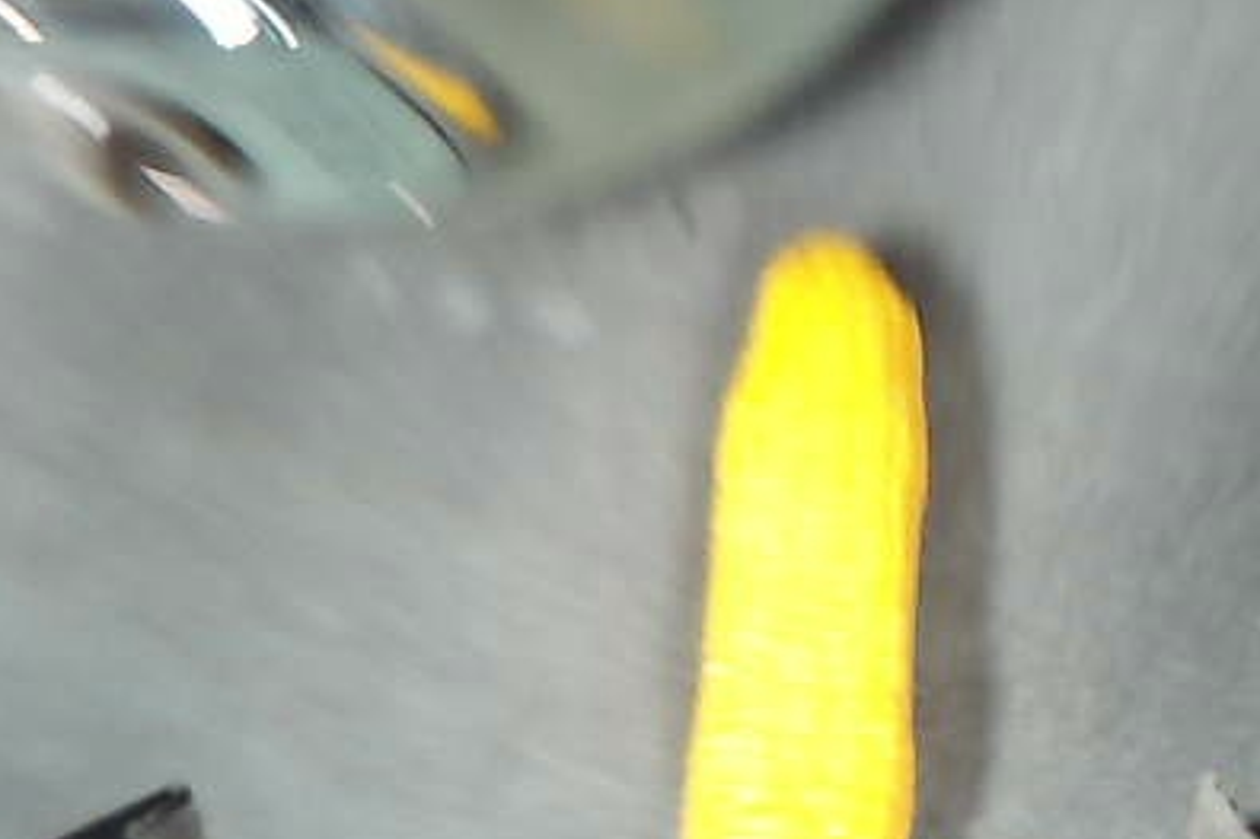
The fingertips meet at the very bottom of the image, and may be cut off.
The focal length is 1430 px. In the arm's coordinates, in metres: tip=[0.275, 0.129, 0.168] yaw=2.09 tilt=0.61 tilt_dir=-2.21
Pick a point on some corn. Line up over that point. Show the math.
Corn: at (805, 598)
Going straight down, the gripper lands at: (917, 826)
Gap right in the picture ≈ -0.019 m
Gap up in the picture ≈ 0.041 m
Picture right, in the arm's axes = (cos(yaw), sin(yaw)) = (cos(2.09), sin(2.09)) = (-0.496, 0.868)
Picture up, in the arm's axes = (-sin(yaw), cos(yaw)) = (-0.868, -0.496)
Move = gap right × picture right + gap up × picture up = -0.019 × (-0.496, 0.868) + 0.041 × (-0.868, -0.496) = (-0.026, -0.037) m
Target = tip + move = (0.275, 0.129) + (-0.026, -0.037) = (0.249, 0.092) m
Distance to move = √((-0.026)² + (-0.037)²) = 0.045 m
Already lined up (within 0.02 m)? 0.045 ≥ 0.02, so no
